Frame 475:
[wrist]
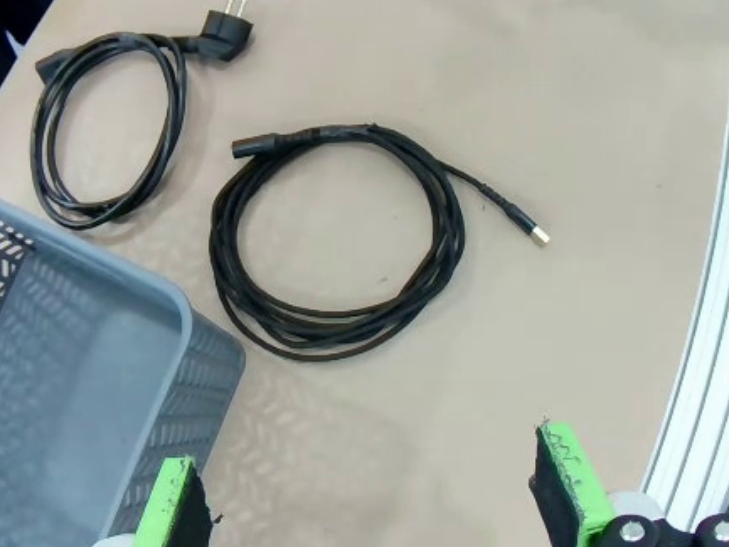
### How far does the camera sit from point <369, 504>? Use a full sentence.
Measured from the camera, point <369, 504> is 14.5in away.

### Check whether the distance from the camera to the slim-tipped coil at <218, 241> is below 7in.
No.

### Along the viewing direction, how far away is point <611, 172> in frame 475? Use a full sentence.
In camera coordinates, point <611, 172> in frame 475 has a depth of 15.8in.

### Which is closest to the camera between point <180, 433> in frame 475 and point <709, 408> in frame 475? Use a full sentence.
Between point <180, 433> in frame 475 and point <709, 408> in frame 475, the lens is nearest to point <180, 433> in frame 475.

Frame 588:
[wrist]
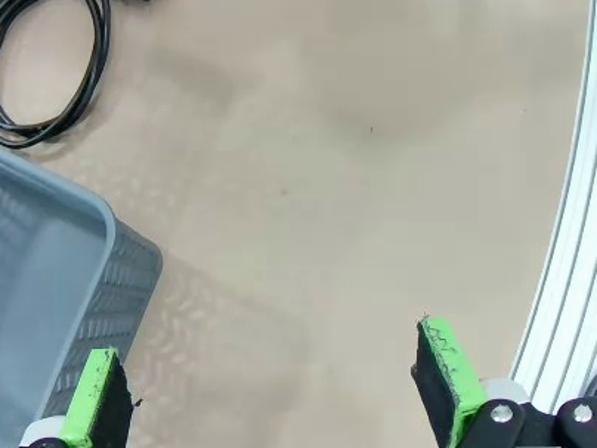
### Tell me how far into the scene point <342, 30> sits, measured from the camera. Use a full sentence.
Point <342, 30> appears at a camera distance of 16.5in.

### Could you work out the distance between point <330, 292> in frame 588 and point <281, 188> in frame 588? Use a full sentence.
The straight-line distance between point <330, 292> in frame 588 and point <281, 188> in frame 588 is 3.3in.

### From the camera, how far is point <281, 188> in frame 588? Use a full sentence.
Relative to the camera, point <281, 188> in frame 588 sits at a depth of 15.7in.

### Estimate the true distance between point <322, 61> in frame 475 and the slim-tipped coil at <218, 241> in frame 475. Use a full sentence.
As the crow flies, point <322, 61> in frame 475 to the slim-tipped coil at <218, 241> in frame 475 is 6.3in.

